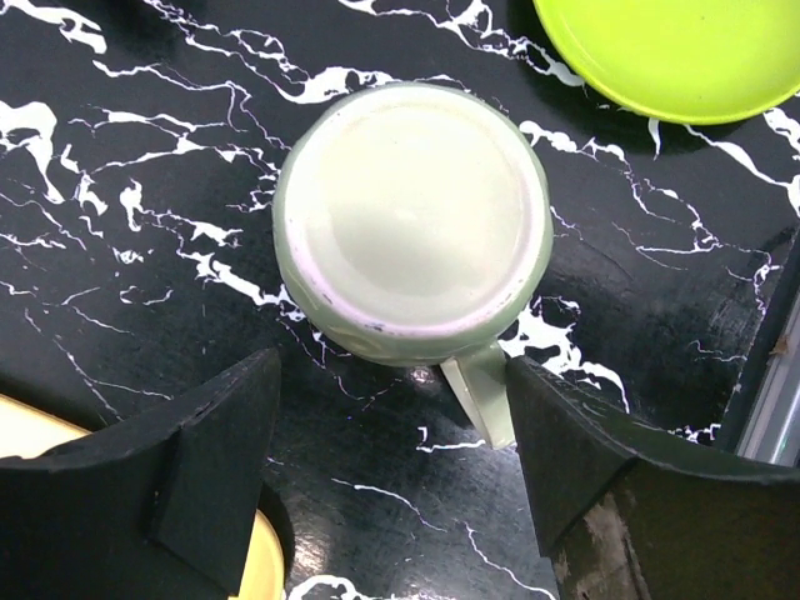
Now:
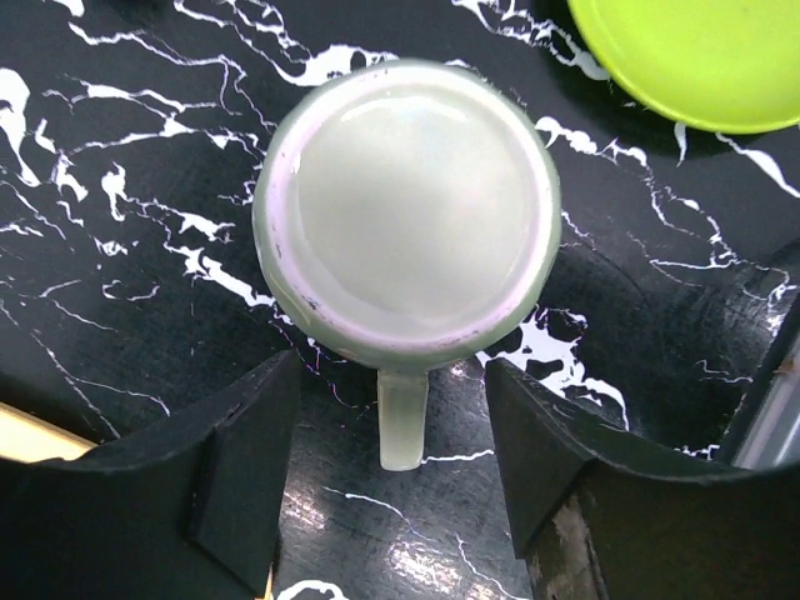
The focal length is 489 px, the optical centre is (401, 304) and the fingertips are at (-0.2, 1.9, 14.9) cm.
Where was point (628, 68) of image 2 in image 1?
[600, 73]
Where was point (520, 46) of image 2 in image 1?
[499, 60]
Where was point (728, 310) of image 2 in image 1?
[715, 292]
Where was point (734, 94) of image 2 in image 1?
[700, 90]
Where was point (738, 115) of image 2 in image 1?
[706, 108]
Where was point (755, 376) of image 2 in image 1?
[749, 355]
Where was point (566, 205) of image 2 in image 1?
[553, 200]
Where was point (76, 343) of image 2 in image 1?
[95, 346]
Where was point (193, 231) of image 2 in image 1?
[203, 238]
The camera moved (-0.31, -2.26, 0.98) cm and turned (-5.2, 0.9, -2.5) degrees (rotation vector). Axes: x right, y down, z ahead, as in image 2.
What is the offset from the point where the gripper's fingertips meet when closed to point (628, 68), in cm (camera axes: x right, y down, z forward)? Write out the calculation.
Same point in image 1: (600, 73)
Lens distortion: small
Without the rotation = (600, 73) rotated by (5.2, -0.9, 2.5) degrees = (612, 27)
Parallax in y = 27 - 68 = -41 px
Pixels from centre = 27 - 304 = -277 px
Depth = (focal length * move down - pixels from centre * move ahead) / parallax = (489 * (-2.26) - (-277) * 0.98) / (-41) = (-1105.14 - (-271.46)) / (-41) = -833.68 / (-41) = 20.3 cm
Right of the camera ≈ 9.5 cm
Down from the camera ≈ -10.0 cm
From the fingertips = (right, down, depth) - fingertips = (9.5, -10.0, 20.3) - (-0.2, 1.9, 14.9) = (9.7, -11.9, 5.4) cm
Between the fingers? no
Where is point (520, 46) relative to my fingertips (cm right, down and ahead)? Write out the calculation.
Same point in image 1: (499, 60)
Lens distortion: small
Without the rotation = (499, 60) rotated by (5.2, -0.9, 2.5) degrees = (508, 7)
Parallax in y = 7 - 46 = -39 px
Pixels from centre = 7 - 304 = -297 px
Depth = (focal length * move down - pixels from centre * move ahead) / parallax = (489 * (-2.26) - (-297) * 0.98) / (-39) = (-1105.14 - (-291.06)) / (-39) = -814.08 / (-39) = 20.9 cm
Right of the camera = (x - centre x) * depth / focal length = (520 - 401) * 20.9 / 489 = 5.1 cm
Down from the camera = (y - centre y) * depth / focal length = (46 - 304) * 20.9 / 489 = -11.0 cm
From the fingertips = (right, down, depth) - fingertips = (5.1, -11.0, 20.9) - (-0.2, 1.9, 14.9) = (5.3, -12.9, 6.0) cm
Between the fingers? no
